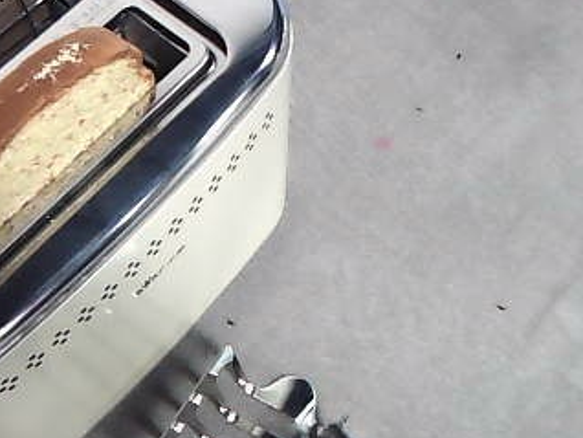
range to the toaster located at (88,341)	0.36 meters
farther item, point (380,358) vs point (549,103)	Point (549,103)
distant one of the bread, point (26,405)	Point (26,405)
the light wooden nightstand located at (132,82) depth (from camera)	Not visible
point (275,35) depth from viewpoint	0.37 meters
